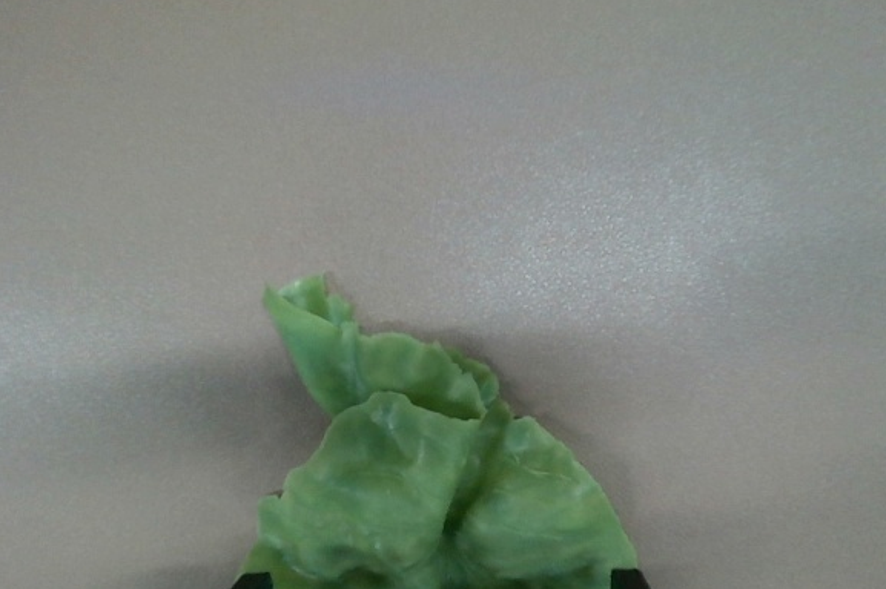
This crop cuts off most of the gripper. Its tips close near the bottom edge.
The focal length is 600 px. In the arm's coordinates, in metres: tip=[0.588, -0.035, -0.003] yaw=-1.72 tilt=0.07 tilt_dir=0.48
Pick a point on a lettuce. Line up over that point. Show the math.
Lettuce: at (443, 546)
Spot straight below the gripper: (443, 581)
Error right in the picture ≈ 0.001 m
Error up in the picture ≈ 0.009 m
Picture right, in the arm's axes = (cos(yaw), sin(yaw)) = (cos(-1.72), sin(-1.72)) = (-0.149, -0.989)
Picture up, in the arm's axes = (-sin(yaw), cos(yaw)) = (0.989, -0.149)
Move = error right · picture right + error up · picture up = 0.001 · (-0.149, -0.989) + 0.009 · (0.989, -0.149) = (0.009, -0.002) m
Goal = tip + move = (0.588, -0.035) + (0.009, -0.002) = (0.597, -0.037) m
Distance to move = √(0.009² + (-0.002)²) = 0.009 m
Lined up already (within 0.02 m)? 0.009 < 0.02, so yes
